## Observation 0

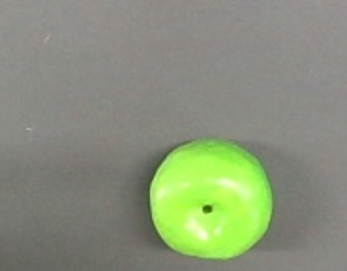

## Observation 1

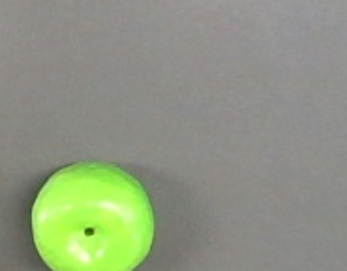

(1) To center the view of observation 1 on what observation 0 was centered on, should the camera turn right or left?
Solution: left
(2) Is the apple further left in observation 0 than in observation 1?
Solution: no
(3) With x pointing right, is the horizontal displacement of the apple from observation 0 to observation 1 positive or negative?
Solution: negative
